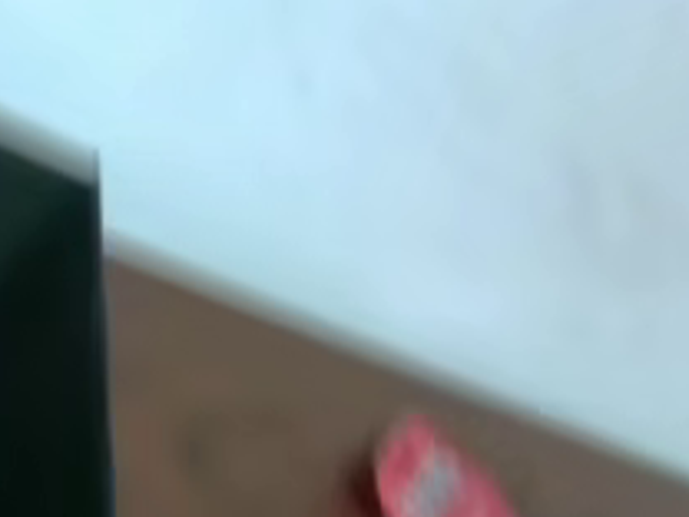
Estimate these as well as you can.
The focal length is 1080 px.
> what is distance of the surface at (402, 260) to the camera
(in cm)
60.7 cm
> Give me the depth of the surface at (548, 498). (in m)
0.695 m
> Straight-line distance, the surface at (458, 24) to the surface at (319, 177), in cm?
9.7 cm
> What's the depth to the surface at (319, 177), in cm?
54.5 cm
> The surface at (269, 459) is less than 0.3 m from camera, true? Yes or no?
No
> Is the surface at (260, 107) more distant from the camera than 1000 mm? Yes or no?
No
